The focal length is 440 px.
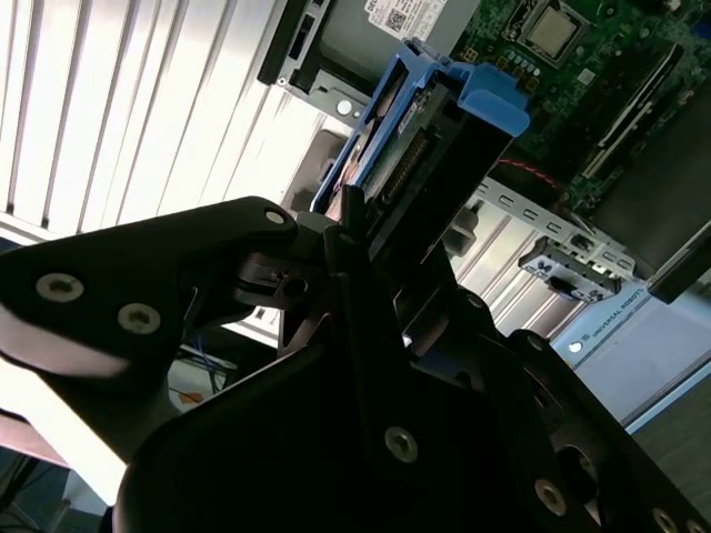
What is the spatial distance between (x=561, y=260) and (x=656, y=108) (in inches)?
7.43

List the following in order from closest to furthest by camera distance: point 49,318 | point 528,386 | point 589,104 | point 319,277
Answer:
point 49,318 → point 528,386 → point 319,277 → point 589,104

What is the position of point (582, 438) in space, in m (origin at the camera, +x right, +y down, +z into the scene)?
(0.052, 0.040, 0.099)

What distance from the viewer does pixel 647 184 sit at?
421 mm

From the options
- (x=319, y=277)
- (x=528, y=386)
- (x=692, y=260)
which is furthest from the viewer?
(x=692, y=260)

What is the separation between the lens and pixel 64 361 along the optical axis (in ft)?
0.213

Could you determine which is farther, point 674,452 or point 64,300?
point 674,452

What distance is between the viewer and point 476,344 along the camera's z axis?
102mm

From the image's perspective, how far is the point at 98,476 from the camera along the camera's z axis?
2.63 inches

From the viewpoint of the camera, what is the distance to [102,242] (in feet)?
0.262

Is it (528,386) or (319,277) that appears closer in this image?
(528,386)

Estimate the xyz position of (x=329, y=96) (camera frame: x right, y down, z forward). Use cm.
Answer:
(-1.6, -10.6, 27.8)

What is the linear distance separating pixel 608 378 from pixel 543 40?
441 mm

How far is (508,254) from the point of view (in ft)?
1.735

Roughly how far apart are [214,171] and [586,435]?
460 mm

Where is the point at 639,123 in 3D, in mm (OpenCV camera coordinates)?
(278, -137, 424)

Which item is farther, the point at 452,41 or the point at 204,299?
the point at 452,41

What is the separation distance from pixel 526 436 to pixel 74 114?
53.0 cm

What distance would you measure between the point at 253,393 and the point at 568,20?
1.446ft

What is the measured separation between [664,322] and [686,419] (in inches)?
71.80

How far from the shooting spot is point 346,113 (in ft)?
0.927

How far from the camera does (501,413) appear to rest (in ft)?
0.269

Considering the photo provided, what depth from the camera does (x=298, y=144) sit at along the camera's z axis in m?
0.468
